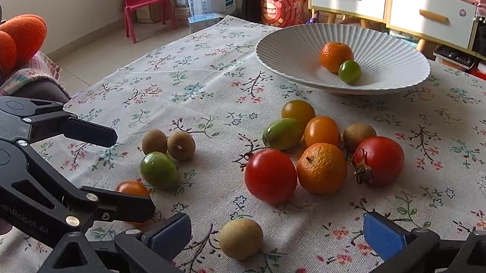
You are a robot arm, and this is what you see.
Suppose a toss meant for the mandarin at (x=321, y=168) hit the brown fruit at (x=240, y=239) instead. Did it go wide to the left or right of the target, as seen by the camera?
Left
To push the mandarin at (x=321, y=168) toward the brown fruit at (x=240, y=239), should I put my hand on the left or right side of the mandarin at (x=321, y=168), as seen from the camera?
Right
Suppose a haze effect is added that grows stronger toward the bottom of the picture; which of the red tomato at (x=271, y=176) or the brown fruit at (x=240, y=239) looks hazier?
The brown fruit
